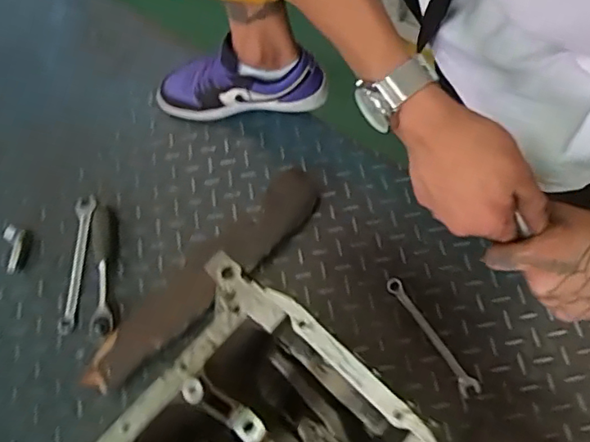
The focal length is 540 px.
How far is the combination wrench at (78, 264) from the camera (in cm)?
74.7
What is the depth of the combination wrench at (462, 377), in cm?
68.7
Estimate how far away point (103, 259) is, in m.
0.722
